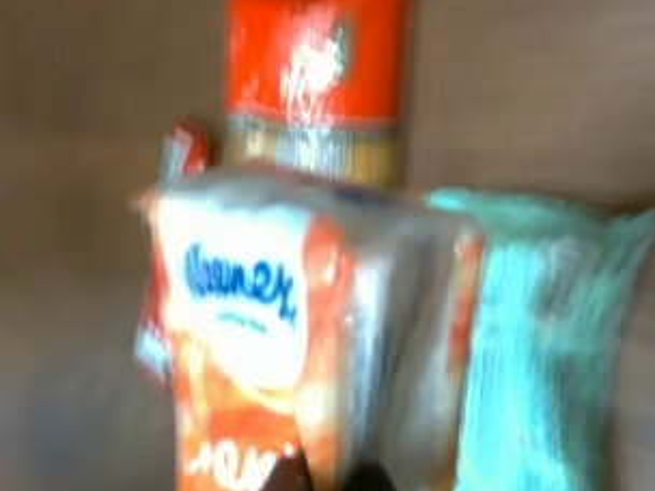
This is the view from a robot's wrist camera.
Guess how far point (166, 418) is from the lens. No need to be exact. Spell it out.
Four hundred thirty-one millimetres.
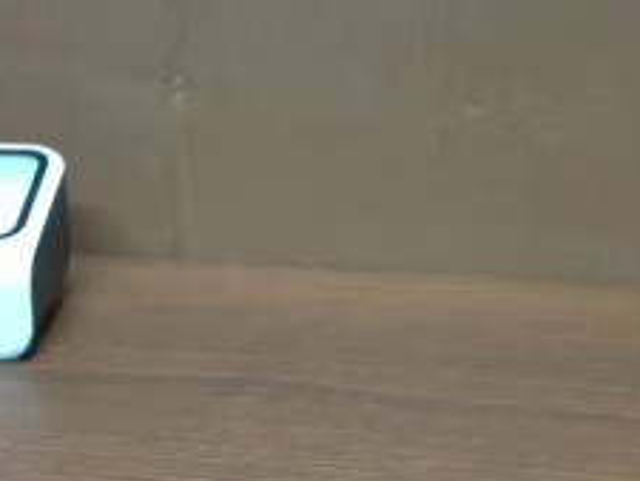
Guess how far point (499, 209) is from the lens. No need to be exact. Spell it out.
Six hundred eleven millimetres.
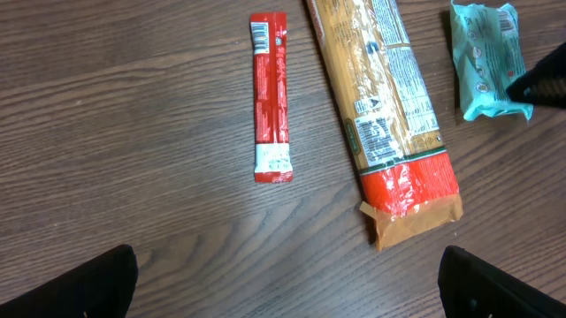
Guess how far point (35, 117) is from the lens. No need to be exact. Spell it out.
Two hundred thirty-two millimetres.
